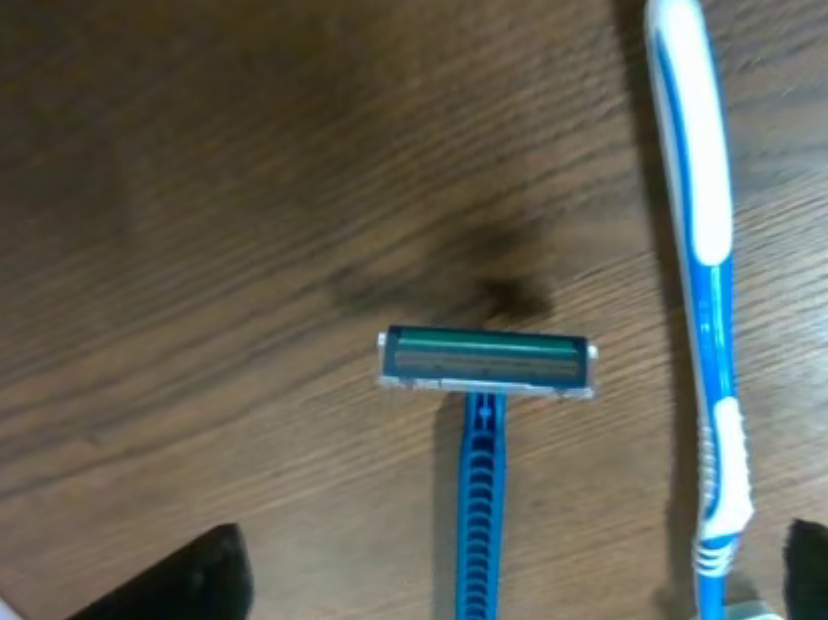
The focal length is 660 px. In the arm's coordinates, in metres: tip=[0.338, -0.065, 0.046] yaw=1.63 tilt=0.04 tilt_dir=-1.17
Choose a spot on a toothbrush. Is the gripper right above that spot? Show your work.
Toothbrush: at (683, 81)
Where the gripper would land: (510, 409)
Offset right in the image ≈ 0.028 m
Offset up in the image ≈ 0.061 m
Image right, in the arm's axes = (cos(yaw), sin(yaw)) = (cos(1.63), sin(1.63)) = (-0.059, 0.998)
Image up, in the arm's axes = (-sin(yaw), cos(yaw)) = (-0.998, -0.059)
Move = offset right · image right + offset up · image up = 0.028 · (-0.059, 0.998) + 0.061 · (-0.998, -0.059) = (-0.063, 0.024) m
Goal = tip + move = (0.338, -0.065) + (-0.063, 0.024) = (0.275, -0.041) m
Distance to move = √((-0.063)² + 0.024²) = 0.067 m
Lined up (within 0.02 m)? 0.067 ≥ 0.02, so no
